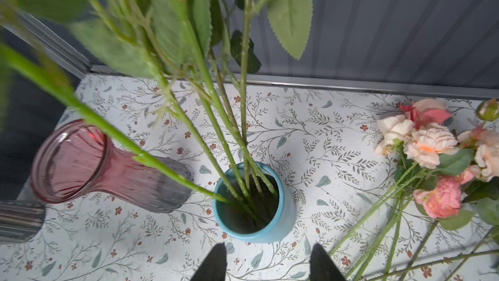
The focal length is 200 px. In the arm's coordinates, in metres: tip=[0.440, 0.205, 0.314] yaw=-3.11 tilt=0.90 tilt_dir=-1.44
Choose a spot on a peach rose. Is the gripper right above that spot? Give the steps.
Peach rose: at (432, 141)
Spot straight below the gripper: (291, 244)
Error right in the image ≈ 0.230 m
Error up in the image ≈ 0.140 m
Image right, in the arm's axes = (cos(yaw), sin(yaw)) = (cos(-3.11), sin(-3.11)) = (-1.000, -0.032)
Image up, in the arm's axes = (-sin(yaw), cos(yaw)) = (0.032, -1.000)
Move = error right * image right + error up * image up = 0.230 * (-1.000, -0.032) + 0.140 * (0.032, -1.000) = (-0.226, -0.147) m
Target = tip + move = (0.440, 0.205) + (-0.226, -0.147) = (0.214, 0.058) m
Length of the move = sqrt((-0.226)^2 + (-0.147)^2) = 0.270 m
Lined up (within 0.02 m)? 0.270 >= 0.02, so no
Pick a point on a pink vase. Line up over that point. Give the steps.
Pink vase: at (80, 165)
Spot straight below the gripper: (291, 244)
Error right in the image ≈ -0.263 m
Error up in the image ≈ 0.087 m
Image right, in the arm's axes = (cos(yaw), sin(yaw)) = (cos(-3.11), sin(-3.11)) = (-1.000, -0.032)
Image up, in the arm's axes = (-sin(yaw), cos(yaw)) = (0.032, -1.000)
Move = error right * image right + error up * image up = -0.263 * (-1.000, -0.032) + 0.087 * (0.032, -1.000) = (0.266, -0.079) m
Target = tip + move = (0.440, 0.205) + (0.266, -0.079) = (0.706, 0.126) m
Length of the move = sqrt(0.266^2 + (-0.079)^2) = 0.277 m
Already lined up (within 0.02 m)? 0.277 >= 0.02, so no
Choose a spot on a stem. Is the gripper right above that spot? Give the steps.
Stem: at (436, 222)
Spot straight below the gripper: (291, 244)
Error right in the image ≈ 0.254 m
Error up in the image ≈ 0.034 m
Image right, in the arm's axes = (cos(yaw), sin(yaw)) = (cos(-3.11), sin(-3.11)) = (-1.000, -0.032)
Image up, in the arm's axes = (-sin(yaw), cos(yaw)) = (0.032, -1.000)
Move = error right * image right + error up * image up = 0.254 * (-1.000, -0.032) + 0.034 * (0.032, -1.000) = (-0.253, -0.042) m
Target = tip + move = (0.440, 0.205) + (-0.253, -0.042) = (0.187, 0.163) m
Length of the move = sqrt((-0.253)^2 + (-0.042)^2) = 0.256 m
Lined up (within 0.02 m)? 0.256 >= 0.02, so no
